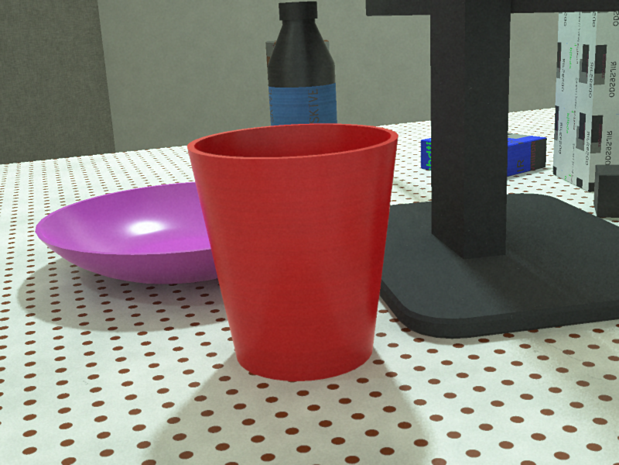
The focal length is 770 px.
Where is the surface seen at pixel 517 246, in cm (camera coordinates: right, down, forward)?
(12.1, 0.8, 44.9)

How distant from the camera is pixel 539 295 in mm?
373

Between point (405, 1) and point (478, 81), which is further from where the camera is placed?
point (405, 1)

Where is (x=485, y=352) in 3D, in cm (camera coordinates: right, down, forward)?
(7.8, 5.3, 33.9)

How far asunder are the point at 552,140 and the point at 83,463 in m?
0.690

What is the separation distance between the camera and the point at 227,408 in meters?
0.301

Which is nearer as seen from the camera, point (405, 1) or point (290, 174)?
point (290, 174)

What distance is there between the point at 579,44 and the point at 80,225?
1.318 feet

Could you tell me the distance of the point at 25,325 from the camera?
39.7cm

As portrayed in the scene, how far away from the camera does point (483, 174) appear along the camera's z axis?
421mm

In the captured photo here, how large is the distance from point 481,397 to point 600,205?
28.3 cm

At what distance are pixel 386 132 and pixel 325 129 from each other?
4.0 cm

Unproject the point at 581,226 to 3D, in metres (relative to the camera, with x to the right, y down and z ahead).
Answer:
(0.171, -0.004, 0.483)

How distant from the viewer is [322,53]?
1.946 ft

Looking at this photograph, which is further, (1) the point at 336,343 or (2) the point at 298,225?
(1) the point at 336,343

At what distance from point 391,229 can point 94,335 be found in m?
0.207

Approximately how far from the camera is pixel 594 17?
22.64 inches

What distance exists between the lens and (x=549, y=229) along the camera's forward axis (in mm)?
479

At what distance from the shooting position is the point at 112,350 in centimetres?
36.0

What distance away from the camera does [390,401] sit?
0.301 m

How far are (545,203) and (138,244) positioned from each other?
28.4cm

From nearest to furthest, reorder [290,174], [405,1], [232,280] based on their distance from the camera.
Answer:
[290,174] < [232,280] < [405,1]

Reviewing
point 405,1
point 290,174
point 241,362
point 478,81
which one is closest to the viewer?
point 290,174
